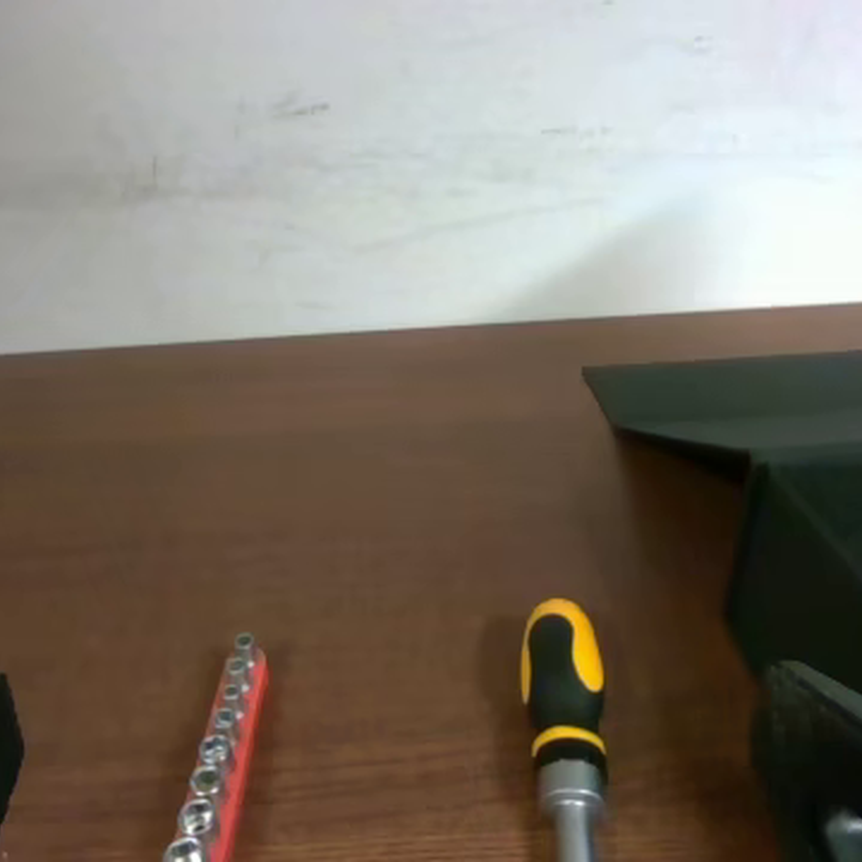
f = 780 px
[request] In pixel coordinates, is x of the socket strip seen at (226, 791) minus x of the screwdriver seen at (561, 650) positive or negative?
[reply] Negative.
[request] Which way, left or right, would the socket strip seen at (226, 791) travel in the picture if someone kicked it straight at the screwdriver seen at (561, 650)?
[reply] Right.
